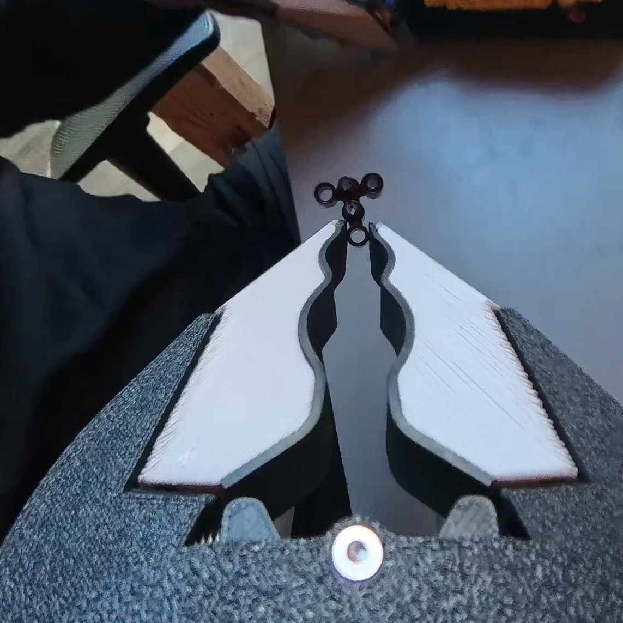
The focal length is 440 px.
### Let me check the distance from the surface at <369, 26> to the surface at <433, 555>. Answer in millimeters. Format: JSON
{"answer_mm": 224}

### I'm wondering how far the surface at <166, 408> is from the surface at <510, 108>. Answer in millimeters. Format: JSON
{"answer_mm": 176}

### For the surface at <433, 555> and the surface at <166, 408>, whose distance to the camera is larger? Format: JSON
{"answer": "surface at <166, 408>"}

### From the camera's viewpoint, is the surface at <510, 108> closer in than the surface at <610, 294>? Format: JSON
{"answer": false}

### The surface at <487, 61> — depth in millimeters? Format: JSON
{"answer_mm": 184}

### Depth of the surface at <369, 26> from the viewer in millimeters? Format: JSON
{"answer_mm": 200}

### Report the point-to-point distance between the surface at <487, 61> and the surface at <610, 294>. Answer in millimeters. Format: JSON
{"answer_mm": 123}

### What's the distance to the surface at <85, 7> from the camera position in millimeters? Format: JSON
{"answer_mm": 294}

